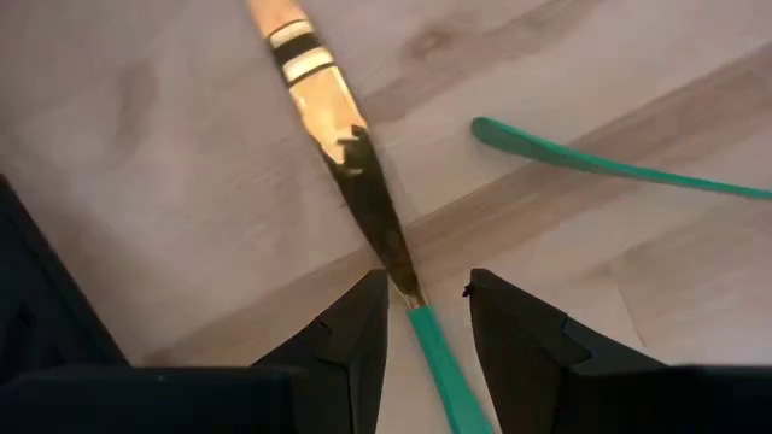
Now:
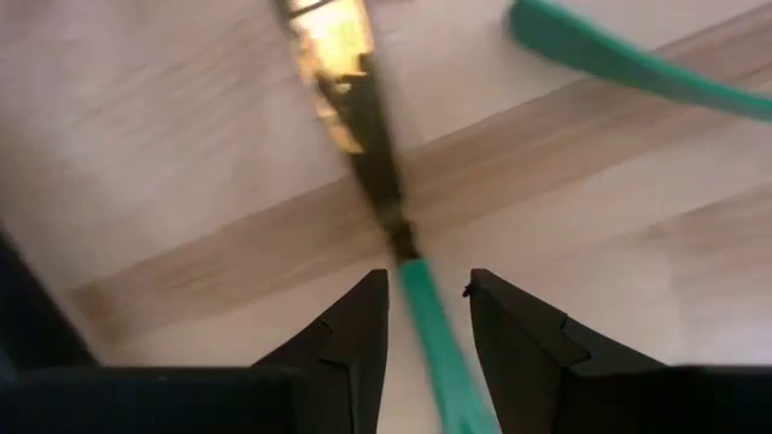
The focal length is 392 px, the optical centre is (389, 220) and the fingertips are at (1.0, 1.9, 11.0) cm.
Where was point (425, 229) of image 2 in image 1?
[427, 281]
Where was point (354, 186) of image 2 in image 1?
[369, 253]
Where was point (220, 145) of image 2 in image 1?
[266, 229]
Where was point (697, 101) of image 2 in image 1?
[612, 174]
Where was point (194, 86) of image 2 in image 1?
[247, 188]
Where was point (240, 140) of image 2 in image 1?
[282, 224]
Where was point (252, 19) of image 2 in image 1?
[290, 139]
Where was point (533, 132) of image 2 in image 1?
[502, 201]
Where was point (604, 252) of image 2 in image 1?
[569, 286]
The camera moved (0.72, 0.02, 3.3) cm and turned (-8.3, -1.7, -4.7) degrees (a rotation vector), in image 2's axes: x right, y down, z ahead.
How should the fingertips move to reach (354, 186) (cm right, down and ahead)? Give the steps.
Same point in image 1: (369, 253)
Lens distortion: small
Without the rotation = (369, 253) rotated by (8.3, 1.7, 4.7) degrees = (380, 195)
Parallax in x = 380 - 354 = 26 px
Pixels from centre = 380 - 389 = -9 px
Depth = (focal length * move right - pixels from centre * move ahead) / parallax = (392 * 0.72 - (-9) * 3.3) / 26 = (282.24 - (-29.7)) / 26 = 311.94 / 26 = 12.0 cm
Right of the camera = (x - centre x) * depth / focal length = (354 - 389) * 12.0 / 392 = -1.1 cm
Down from the camera = (y - centre y) * depth / focal length = (186 - 220) * 12.0 / 392 = -1.0 cm
Offset = (right, down, depth) - fingertips = (-1.1, -1.0, 12.0) - (1.0, 1.9, 11.0) = (-2.1, -2.9, 1.0) cm
Between the fingers? no
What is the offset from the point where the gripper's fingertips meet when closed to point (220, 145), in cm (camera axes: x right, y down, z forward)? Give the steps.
Same point in image 1: (266, 229)
Lens distortion: small
Without the rotation = (266, 229) rotated by (8.3, 1.7, 4.7) degrees = (280, 163)
Parallax in x = 280 - 220 = 60 px
Pixels from centre = 280 - 389 = -109 px
Depth = (focal length * move right - pixels from centre * move ahead) / parallax = (392 * 0.72 - (-109) * 3.3) / 60 = (282.24 - (-359.7)) / 60 = 641.94 / 60 = 10.7 cm
Right of the camera = (x - centre x) * depth / focal length = (220 - 389) * 10.7 / 392 = -4.6 cm
Down from the camera = (y - centre y) * depth / focal length = (145 - 220) * 10.7 / 392 = -2.0 cm
Offset = (right, down, depth) - fingertips = (-4.6, -2.0, 10.7) - (1.0, 1.9, 11.0) = (-5.6, -3.9, -0.3) cm
Between the fingers? no
